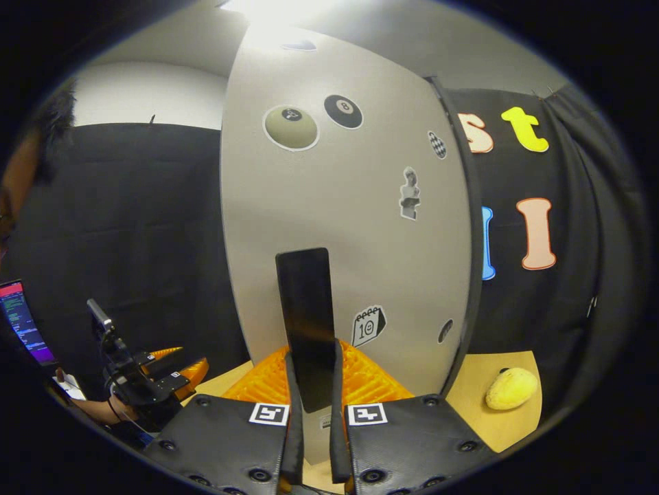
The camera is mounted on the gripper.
the door handle near (304, 323) depth from viewpoint: 0.118 meters.
Distance (the door handle near (304, 323), pixel (346, 314)): 0.053 meters.
greater camera distance (pixel (492, 290), pixel (281, 137)): Pixel (492, 290).
pixel (322, 311) distance to camera: 0.122 meters.
pixel (354, 199) camera range: 0.169 meters.
3D dist pixel (354, 199) to pixel (492, 290): 0.812 meters.
